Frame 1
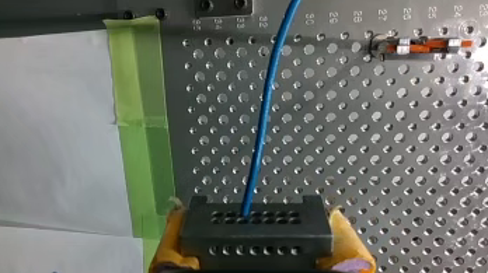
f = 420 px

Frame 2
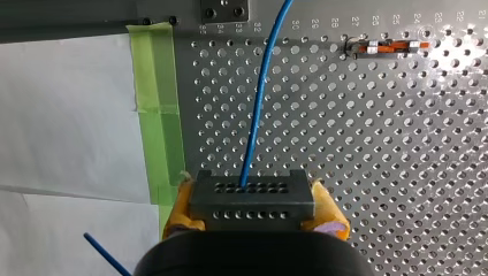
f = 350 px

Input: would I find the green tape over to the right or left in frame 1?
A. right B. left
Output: B
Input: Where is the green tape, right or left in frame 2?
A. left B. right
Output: A
